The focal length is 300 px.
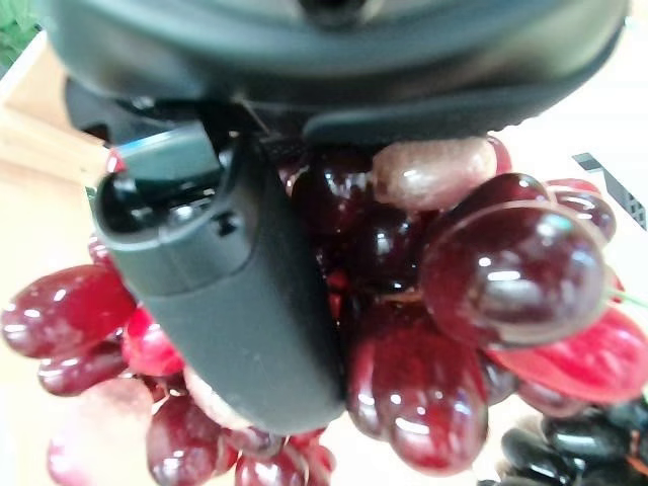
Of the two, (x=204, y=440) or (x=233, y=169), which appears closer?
(x=233, y=169)

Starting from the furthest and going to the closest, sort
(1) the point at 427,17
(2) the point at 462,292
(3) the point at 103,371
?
(3) the point at 103,371 → (2) the point at 462,292 → (1) the point at 427,17

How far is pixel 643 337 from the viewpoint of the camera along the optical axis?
66 mm

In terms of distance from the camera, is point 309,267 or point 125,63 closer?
point 125,63

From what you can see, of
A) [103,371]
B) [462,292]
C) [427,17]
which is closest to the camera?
[427,17]

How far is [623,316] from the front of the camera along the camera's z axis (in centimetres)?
6.8

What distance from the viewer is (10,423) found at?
0.120m

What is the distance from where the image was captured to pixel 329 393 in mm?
74

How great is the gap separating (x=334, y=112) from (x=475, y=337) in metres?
0.052

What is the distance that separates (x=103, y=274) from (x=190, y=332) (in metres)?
0.040

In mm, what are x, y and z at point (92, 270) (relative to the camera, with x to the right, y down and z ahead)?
(-61, 5, 81)

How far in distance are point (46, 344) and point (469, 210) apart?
4.12 inches

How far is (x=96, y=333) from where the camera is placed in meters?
0.080

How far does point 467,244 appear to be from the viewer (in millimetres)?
62

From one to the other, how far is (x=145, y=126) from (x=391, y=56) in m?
0.041

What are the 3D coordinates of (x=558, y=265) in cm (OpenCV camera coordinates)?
(4.1, 0.2, 5.3)

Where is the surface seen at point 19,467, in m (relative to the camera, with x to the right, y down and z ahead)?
(-0.119, 0.084, 0.114)

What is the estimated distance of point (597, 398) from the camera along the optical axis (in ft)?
0.229

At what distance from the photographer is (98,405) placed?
8.7 centimetres

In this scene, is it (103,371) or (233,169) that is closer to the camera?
(233,169)

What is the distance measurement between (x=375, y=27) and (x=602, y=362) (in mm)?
82

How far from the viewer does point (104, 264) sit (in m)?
0.083
